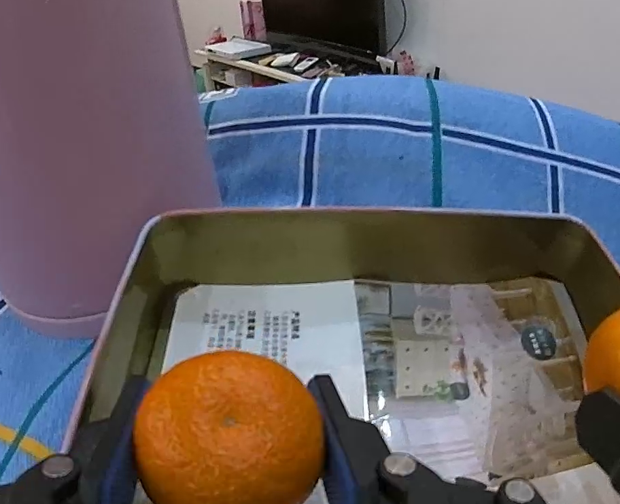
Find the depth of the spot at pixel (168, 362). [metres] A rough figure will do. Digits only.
0.16
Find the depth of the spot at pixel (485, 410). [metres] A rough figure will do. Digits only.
0.15
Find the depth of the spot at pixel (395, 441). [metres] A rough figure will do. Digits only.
0.14
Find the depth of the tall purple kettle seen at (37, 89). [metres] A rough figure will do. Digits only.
0.11
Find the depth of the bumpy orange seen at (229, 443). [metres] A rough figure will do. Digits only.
0.08
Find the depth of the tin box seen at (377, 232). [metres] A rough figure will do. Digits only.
0.18
